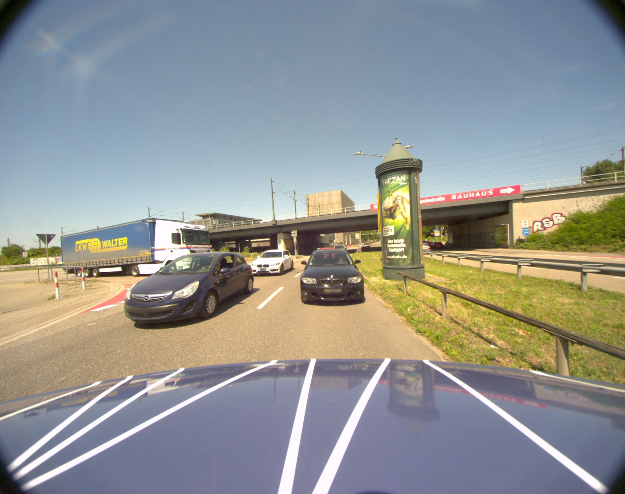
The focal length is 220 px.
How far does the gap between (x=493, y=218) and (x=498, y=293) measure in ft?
112

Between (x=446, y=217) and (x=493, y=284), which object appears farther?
(x=446, y=217)

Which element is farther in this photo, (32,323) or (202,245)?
(202,245)

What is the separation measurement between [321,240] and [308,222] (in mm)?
27350

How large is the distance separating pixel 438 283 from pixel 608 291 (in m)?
4.83

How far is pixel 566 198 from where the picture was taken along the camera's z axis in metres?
25.0

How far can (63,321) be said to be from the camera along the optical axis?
557 centimetres

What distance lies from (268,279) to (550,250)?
28684mm

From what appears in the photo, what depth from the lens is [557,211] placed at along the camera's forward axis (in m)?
25.4

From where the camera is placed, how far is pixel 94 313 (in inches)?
245

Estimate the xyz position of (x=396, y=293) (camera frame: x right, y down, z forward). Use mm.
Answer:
(2484, 1316, 6619)

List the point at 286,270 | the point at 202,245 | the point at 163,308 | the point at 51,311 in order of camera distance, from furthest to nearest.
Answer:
the point at 202,245, the point at 286,270, the point at 51,311, the point at 163,308

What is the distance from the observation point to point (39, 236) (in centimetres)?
1447

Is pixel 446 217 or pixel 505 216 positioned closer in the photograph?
pixel 505 216

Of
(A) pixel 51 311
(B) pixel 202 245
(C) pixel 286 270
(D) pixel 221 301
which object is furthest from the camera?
(B) pixel 202 245

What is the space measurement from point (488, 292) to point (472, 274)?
3493 millimetres

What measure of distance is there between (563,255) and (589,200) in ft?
37.2

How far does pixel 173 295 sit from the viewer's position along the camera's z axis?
4371 mm

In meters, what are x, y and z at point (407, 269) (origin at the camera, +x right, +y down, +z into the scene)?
(3.34, 0.70, 7.84)

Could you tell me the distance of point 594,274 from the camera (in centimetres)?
544

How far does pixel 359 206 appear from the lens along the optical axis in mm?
35221

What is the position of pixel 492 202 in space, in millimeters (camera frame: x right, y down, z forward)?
(22574, -5949, 27790)

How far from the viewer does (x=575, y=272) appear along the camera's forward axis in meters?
5.85
